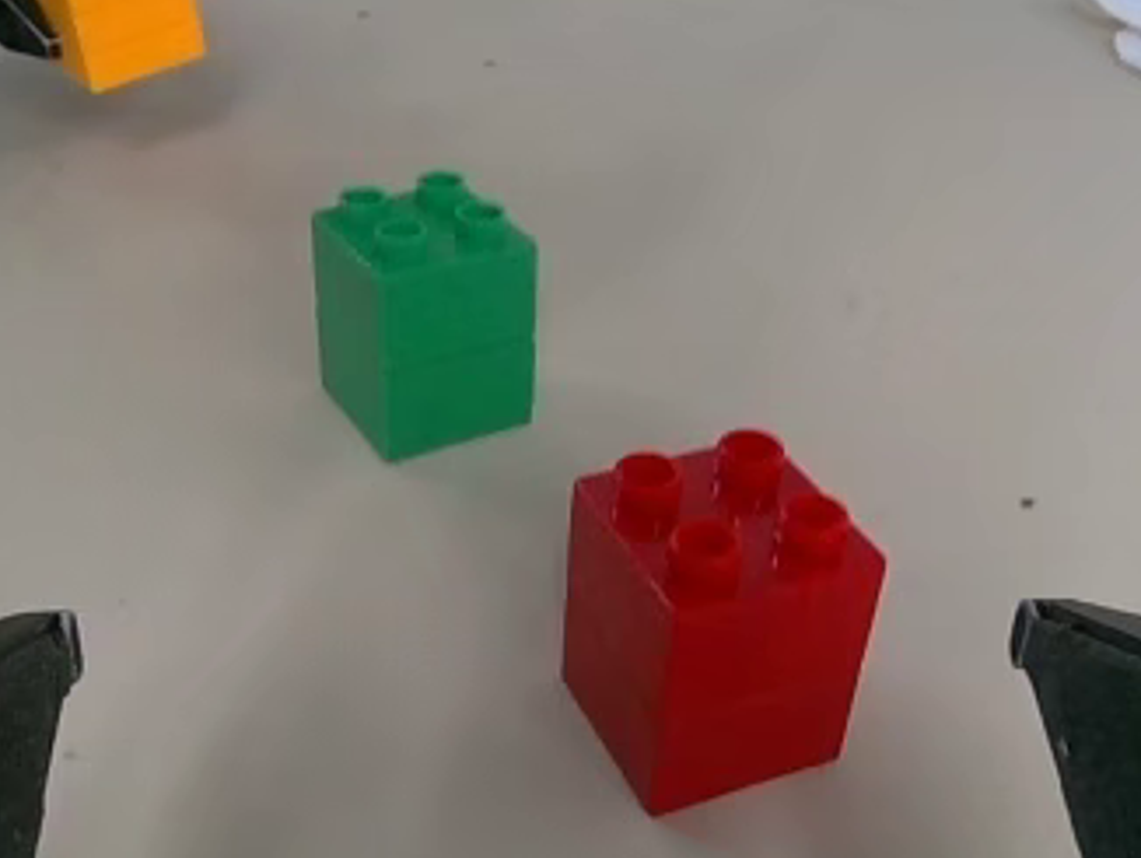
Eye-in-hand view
### After a horizontal flip of the image, would the red cube located at [726, 586] sit on the left side of the green cube located at [421, 271]?
Yes.

### If the photo were cut vertically halfway between the red cube located at [726, 586] and the green cube located at [421, 271], would the green cube located at [421, 271] be on the left or right piece?
Left.

